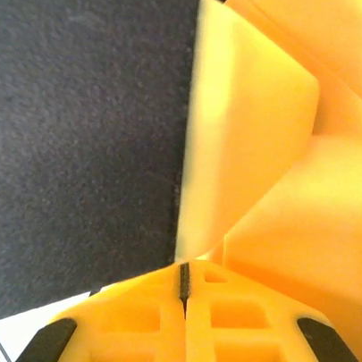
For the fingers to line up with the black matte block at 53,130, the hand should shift 16 mm left.
